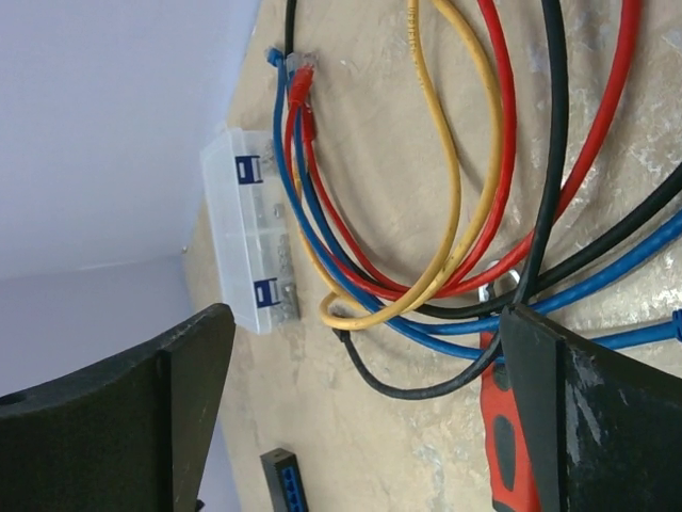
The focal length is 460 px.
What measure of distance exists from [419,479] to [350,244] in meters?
0.176

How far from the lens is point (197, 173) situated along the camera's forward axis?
769mm

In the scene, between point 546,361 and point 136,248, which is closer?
point 546,361

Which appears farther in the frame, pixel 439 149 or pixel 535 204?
pixel 439 149

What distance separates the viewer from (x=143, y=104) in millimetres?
579

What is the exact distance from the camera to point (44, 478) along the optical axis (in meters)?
0.065

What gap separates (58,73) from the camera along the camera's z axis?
0.498 m

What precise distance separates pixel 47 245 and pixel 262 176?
61.7 cm

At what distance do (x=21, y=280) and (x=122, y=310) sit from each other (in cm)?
19.6

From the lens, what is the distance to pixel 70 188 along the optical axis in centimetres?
71.2

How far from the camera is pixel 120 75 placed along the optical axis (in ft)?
1.719

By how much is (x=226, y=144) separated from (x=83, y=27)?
6.82 inches

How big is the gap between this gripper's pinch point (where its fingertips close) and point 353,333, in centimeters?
23.5

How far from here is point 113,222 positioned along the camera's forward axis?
0.849 meters

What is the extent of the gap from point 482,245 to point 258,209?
0.932ft

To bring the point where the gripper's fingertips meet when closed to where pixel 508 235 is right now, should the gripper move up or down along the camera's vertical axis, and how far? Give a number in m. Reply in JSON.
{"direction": "up", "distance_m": 0.038}

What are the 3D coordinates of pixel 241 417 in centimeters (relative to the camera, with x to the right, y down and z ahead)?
(-16.6, 27.1, 78.4)

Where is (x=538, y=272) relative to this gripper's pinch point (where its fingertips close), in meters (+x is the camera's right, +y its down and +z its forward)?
(0.073, -0.021, 0.038)

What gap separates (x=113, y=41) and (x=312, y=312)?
336 millimetres

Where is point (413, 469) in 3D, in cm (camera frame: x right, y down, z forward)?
(5.3, 15.5, 32.9)

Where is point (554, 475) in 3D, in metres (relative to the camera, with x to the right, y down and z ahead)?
(0.050, 0.051, 0.103)

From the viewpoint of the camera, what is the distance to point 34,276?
0.985m

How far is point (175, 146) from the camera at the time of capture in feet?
2.237

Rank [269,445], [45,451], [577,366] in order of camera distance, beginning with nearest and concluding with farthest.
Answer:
[45,451]
[577,366]
[269,445]

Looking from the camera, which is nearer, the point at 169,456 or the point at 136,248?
the point at 169,456

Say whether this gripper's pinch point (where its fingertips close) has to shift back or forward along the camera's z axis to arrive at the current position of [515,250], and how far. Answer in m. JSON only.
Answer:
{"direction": "forward", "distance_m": 0.049}

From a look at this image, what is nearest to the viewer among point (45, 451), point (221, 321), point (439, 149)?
point (45, 451)
